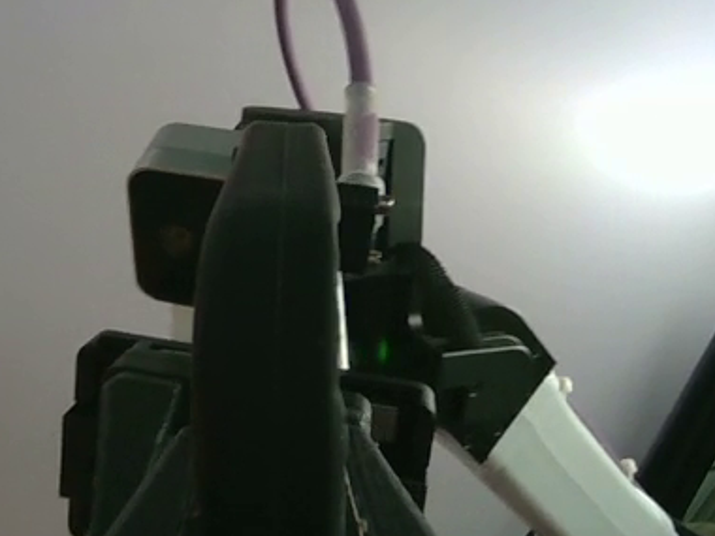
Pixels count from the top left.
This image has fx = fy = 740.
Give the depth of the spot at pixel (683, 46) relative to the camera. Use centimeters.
around 79.7 cm
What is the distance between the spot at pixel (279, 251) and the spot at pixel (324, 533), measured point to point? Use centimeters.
around 2.6 cm
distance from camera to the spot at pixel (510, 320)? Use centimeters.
around 32.5 cm
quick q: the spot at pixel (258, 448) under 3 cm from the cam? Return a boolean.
false
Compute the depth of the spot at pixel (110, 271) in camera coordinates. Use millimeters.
around 695 mm
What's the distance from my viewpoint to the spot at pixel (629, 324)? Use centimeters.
around 79.3 cm
